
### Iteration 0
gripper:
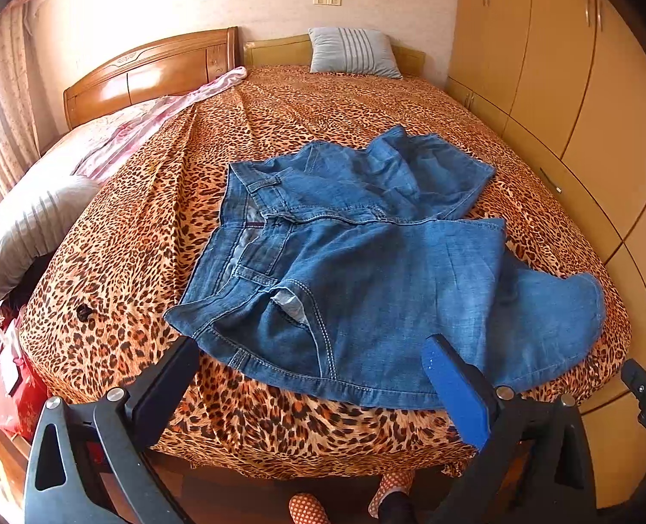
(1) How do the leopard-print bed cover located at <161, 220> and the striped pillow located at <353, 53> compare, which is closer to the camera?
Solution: The leopard-print bed cover is closer to the camera.
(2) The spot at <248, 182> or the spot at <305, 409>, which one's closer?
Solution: That would be the spot at <305, 409>.
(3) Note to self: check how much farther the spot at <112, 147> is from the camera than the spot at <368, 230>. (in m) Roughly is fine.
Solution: The spot at <112, 147> is farther by 0.54 m.

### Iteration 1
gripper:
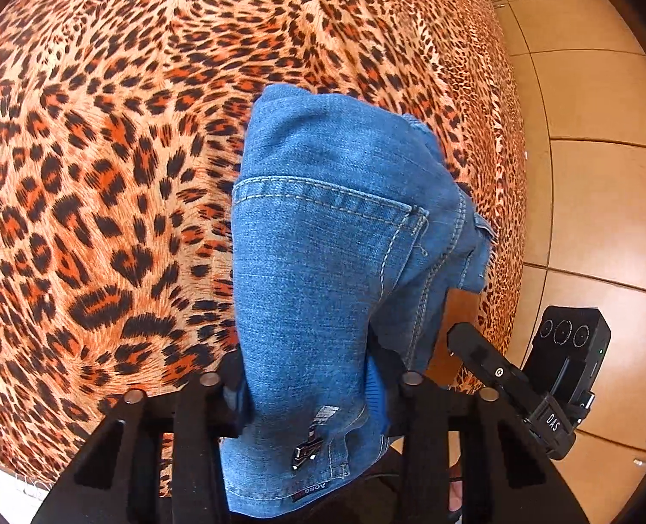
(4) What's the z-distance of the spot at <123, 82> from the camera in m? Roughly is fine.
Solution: Looks like 0.08 m.
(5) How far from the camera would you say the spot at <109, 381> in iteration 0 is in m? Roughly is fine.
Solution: Close to 0.20 m.
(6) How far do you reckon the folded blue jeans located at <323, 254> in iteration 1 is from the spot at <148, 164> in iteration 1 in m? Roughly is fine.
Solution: Around 0.09 m, point to point.
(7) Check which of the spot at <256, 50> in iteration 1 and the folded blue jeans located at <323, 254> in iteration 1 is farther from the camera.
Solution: The spot at <256, 50> in iteration 1, by depth.
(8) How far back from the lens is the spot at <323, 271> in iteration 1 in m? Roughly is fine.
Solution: The spot at <323, 271> in iteration 1 sits about 0.09 m away.
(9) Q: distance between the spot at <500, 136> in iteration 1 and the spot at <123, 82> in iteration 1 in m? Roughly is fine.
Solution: approx 0.45 m
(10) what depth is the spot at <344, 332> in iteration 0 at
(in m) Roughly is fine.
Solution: Looks like 0.25 m.
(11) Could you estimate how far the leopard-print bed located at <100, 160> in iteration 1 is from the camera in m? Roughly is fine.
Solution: Around 0.08 m.
